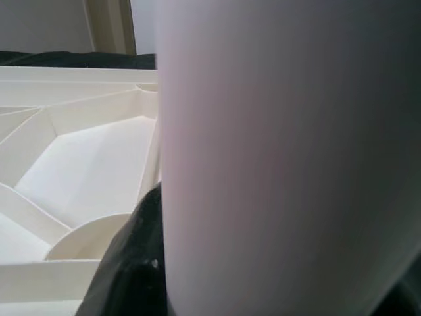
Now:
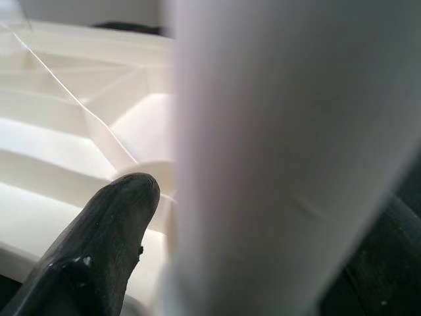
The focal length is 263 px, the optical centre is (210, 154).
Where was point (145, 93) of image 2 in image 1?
[52, 135]
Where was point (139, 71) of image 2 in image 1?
[39, 113]
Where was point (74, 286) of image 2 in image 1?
on the gripper
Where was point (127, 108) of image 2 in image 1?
[38, 157]
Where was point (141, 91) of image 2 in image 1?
[48, 135]
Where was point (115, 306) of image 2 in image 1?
on the gripper
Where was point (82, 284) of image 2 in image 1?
on the gripper
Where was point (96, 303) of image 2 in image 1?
on the gripper
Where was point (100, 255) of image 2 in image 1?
on the gripper
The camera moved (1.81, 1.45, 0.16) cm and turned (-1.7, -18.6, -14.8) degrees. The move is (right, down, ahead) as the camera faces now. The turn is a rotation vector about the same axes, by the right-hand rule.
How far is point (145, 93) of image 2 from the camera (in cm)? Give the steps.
Same point in image 1: (52, 135)
Lens distortion: small
Without the rotation = (52, 135) rotated by (1.7, 18.6, 14.8) degrees = (160, 105)
Shift in x = 160 - 145 = 15 px
Pixels from centre = 160 - 210 = -50 px
Depth = (focal length × move right - pixels from centre × move ahead) / shift = (263 × 1.81 - (-50) × 0.16) / 15 = (476.03 - (-8)) / 15 = 484.03 / 15 = 32.3 cm
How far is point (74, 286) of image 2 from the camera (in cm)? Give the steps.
Same point in image 1: it moves with the camera, so can't triangulate
Depth by eye ≈ 5.6 cm
